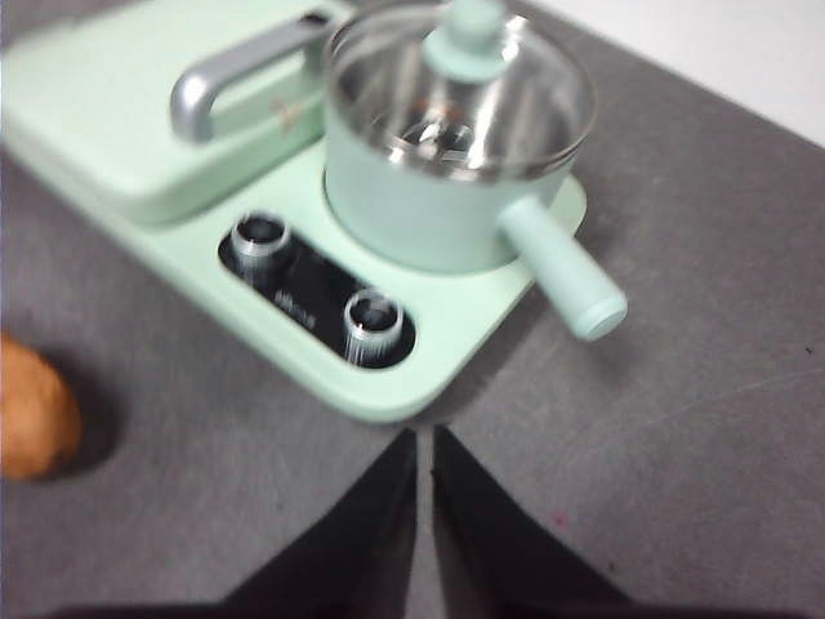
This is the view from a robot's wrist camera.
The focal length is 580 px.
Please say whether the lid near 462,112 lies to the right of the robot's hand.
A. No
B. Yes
B

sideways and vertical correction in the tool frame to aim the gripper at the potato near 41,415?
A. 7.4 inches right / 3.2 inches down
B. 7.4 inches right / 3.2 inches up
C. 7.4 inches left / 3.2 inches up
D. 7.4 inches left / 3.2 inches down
D

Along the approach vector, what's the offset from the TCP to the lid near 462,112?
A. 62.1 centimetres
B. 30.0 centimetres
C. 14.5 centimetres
B

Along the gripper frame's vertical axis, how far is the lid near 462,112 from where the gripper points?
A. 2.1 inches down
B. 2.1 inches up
B

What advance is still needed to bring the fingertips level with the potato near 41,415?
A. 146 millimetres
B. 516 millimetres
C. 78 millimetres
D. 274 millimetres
A

